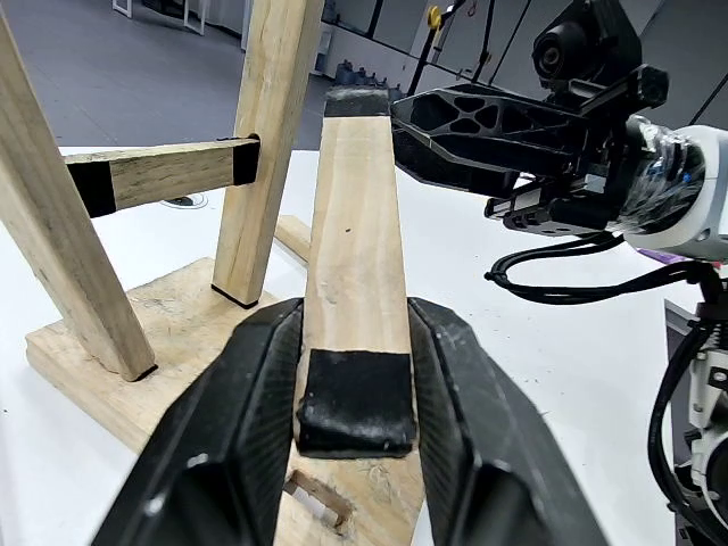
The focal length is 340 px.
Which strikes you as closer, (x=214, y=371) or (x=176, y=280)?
(x=214, y=371)

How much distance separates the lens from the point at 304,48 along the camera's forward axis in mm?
193

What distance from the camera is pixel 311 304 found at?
0.095 metres

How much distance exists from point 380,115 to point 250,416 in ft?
0.422

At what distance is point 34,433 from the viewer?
0.589 feet

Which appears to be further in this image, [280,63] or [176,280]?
[176,280]

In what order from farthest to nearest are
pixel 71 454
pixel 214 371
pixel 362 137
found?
pixel 71 454
pixel 362 137
pixel 214 371

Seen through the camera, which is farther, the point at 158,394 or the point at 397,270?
the point at 158,394

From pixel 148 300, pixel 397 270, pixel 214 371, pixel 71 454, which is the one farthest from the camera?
pixel 148 300

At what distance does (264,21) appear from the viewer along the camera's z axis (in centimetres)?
18.6

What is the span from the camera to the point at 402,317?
0.092 meters

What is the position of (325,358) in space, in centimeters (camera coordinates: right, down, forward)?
(-1.0, 1.7, 8.4)

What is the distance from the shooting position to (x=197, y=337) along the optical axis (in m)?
0.233

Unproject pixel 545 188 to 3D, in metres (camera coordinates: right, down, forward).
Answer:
(0.087, -0.050, 0.167)

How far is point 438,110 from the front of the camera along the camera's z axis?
0.492 ft

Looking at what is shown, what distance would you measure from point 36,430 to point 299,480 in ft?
0.467

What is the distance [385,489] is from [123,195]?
0.200m

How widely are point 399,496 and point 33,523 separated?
176 mm

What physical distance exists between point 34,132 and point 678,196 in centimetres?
27.2

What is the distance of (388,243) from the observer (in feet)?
0.358

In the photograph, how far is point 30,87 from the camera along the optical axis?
10.5 cm

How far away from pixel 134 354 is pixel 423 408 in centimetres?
17.8

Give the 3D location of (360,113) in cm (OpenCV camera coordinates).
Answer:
(-0.2, -7.4, 14.4)
